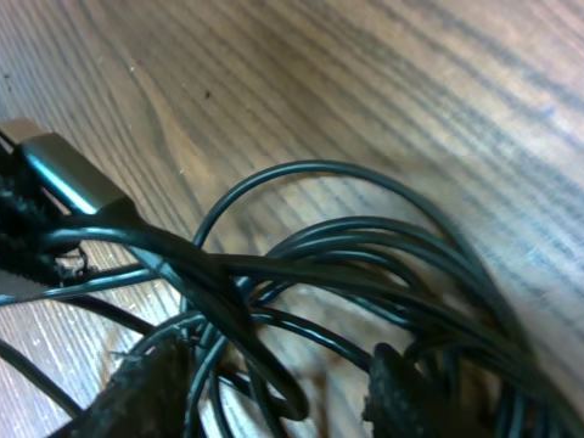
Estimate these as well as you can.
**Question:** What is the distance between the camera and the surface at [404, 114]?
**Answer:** About 5.4in.

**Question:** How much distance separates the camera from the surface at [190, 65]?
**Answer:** About 6.5in.

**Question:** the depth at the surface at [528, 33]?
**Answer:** About 5.0in.

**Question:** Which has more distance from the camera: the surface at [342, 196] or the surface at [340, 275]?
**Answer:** The surface at [342, 196].

